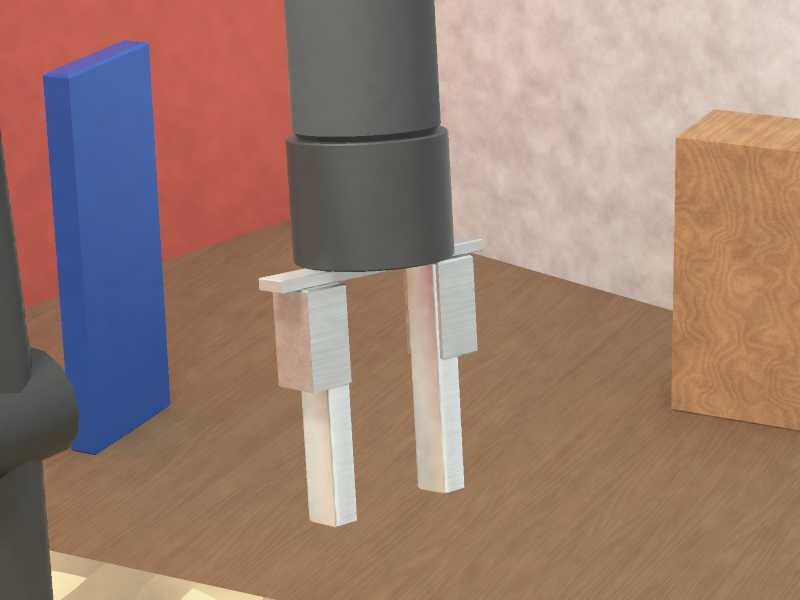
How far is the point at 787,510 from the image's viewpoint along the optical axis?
12.112ft

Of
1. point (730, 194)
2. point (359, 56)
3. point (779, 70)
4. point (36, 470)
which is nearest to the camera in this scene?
point (359, 56)

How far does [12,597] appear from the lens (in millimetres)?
1399

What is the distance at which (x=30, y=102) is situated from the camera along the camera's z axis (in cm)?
449.9

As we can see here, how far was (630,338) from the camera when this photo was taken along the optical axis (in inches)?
172.27

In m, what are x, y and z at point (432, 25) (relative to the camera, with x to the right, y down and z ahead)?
(0.015, -0.128, 1.142)

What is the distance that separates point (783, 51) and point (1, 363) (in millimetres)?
2984

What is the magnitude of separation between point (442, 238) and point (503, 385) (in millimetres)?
3040

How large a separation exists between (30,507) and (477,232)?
3446mm

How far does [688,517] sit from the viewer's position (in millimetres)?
3677

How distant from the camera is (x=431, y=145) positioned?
1.139 m

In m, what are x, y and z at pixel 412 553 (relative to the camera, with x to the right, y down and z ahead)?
(0.018, 0.370, 3.584)

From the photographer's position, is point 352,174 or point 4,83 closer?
point 352,174

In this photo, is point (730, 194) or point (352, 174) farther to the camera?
point (730, 194)

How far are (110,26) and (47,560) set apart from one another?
3269 millimetres

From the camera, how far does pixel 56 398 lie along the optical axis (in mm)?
1379

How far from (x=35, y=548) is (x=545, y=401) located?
275.1 centimetres

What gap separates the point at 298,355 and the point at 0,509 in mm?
310

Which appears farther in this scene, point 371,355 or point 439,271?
point 371,355

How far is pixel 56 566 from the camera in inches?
63.30

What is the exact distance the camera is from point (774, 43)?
4.180 m

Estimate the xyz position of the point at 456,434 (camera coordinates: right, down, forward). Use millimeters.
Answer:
(28, 66, 1208)

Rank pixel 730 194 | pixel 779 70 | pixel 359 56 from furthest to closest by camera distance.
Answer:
pixel 779 70 > pixel 730 194 > pixel 359 56
